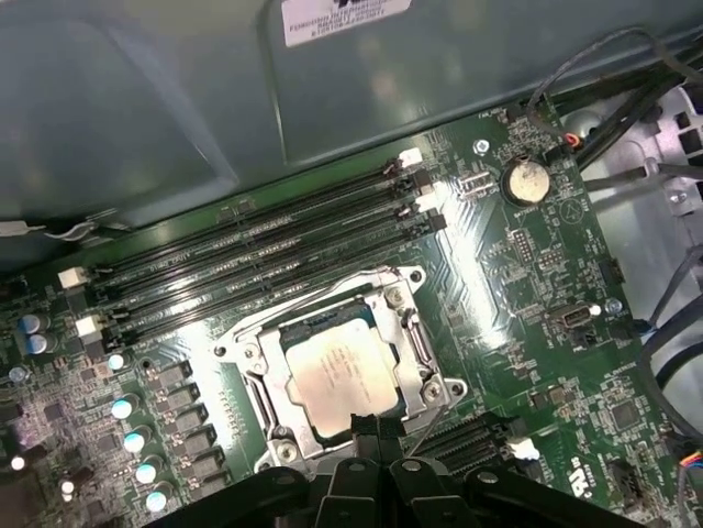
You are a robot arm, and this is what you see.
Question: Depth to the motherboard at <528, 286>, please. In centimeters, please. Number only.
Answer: 21.1

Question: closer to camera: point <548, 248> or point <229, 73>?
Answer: point <229, 73>

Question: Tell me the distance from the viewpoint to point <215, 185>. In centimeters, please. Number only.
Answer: 18.8

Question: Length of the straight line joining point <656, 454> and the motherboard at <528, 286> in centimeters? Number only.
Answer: 10.7

